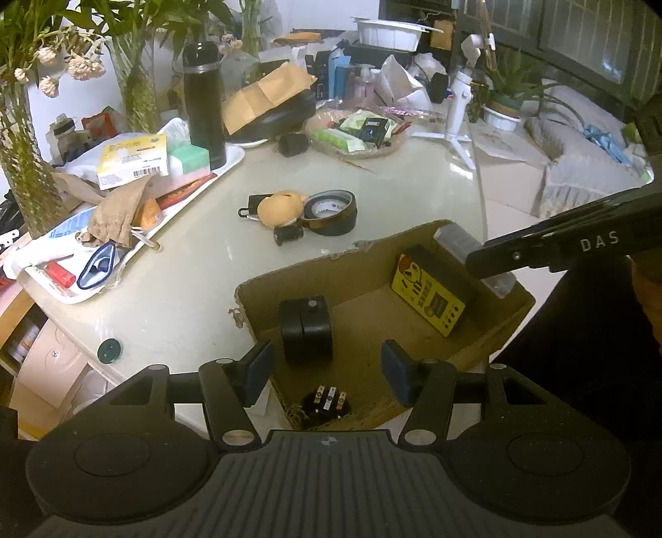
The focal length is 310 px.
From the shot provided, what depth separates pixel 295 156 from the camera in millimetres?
567

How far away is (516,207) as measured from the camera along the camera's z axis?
50.67 inches

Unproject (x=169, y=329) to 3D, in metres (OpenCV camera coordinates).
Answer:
(-0.168, 0.056, 0.290)

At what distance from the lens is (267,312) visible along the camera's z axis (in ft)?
0.884

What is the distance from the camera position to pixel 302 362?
24.2 centimetres

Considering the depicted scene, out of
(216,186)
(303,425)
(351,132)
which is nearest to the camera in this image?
(303,425)

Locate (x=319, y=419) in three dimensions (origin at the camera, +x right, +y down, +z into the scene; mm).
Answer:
(-7, 108, 214)

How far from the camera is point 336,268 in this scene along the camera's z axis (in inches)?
10.97

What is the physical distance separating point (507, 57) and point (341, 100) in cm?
148.5

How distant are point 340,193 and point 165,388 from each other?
39.0 centimetres

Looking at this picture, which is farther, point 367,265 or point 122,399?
point 367,265

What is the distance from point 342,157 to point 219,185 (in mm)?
239

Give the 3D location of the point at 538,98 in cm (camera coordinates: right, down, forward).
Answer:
(126.1, -106.6, 129.2)

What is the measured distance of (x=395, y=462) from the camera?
0.049 metres

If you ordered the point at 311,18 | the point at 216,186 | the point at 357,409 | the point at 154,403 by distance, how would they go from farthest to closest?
the point at 311,18
the point at 216,186
the point at 357,409
the point at 154,403

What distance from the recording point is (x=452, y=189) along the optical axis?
521mm

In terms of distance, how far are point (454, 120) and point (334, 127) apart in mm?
281

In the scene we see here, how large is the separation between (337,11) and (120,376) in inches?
64.57

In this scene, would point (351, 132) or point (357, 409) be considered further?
point (351, 132)

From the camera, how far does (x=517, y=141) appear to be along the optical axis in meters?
1.297

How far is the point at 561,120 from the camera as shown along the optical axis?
1273 mm

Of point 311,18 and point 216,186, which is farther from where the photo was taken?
point 311,18

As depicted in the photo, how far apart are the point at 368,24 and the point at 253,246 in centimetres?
87.7
